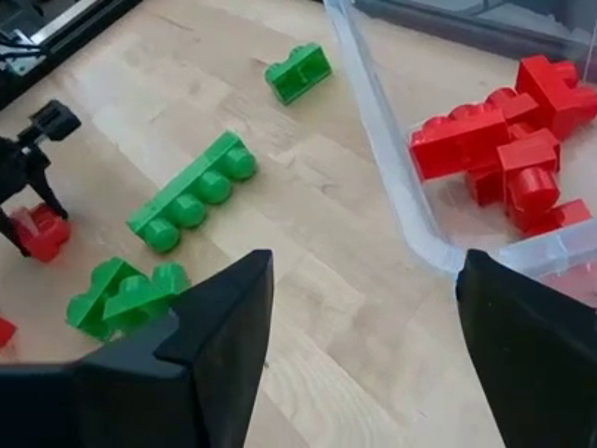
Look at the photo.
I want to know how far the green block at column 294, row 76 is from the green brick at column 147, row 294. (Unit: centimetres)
25.7 centimetres.
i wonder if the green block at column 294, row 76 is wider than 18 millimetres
Yes.
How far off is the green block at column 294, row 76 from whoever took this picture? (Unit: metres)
0.493 metres.
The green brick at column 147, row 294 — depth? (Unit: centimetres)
36.6 centimetres.
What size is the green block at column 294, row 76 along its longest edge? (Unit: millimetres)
65 millimetres.
